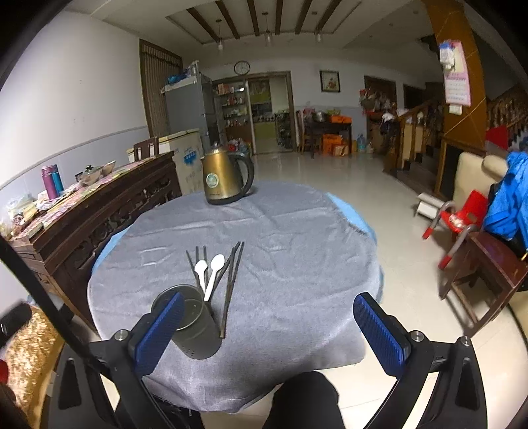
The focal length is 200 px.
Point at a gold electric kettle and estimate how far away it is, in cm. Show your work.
Pixel: (224, 186)
Edges: (228, 151), (228, 203)
Size in the image = 203 − 151 = 52 px
True size ≈ 19.4 cm
Distance = focal length × true size / size in the image = 200 × 19.4 / 52 = 74.6 cm
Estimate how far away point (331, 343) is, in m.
0.279
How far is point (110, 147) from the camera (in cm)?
147.4
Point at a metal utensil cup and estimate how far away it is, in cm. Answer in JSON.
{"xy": [197, 337], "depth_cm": 23.2}
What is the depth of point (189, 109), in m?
2.524
